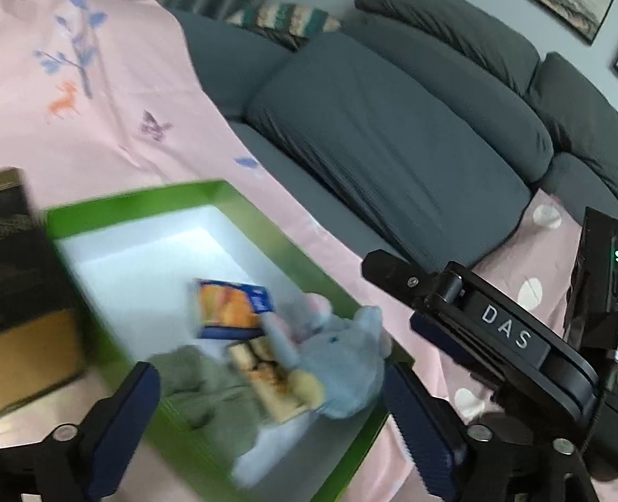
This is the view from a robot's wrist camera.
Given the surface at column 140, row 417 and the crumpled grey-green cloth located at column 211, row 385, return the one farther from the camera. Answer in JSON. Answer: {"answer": "crumpled grey-green cloth located at column 211, row 385"}
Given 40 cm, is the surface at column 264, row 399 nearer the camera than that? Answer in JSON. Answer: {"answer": true}
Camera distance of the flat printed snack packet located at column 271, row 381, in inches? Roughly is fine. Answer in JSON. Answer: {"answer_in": 9}
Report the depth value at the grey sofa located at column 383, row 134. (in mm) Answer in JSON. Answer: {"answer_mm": 662}
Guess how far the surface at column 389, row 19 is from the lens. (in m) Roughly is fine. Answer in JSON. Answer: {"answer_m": 0.76}
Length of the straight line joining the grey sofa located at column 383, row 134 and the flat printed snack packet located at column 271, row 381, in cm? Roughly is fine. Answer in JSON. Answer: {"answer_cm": 58}
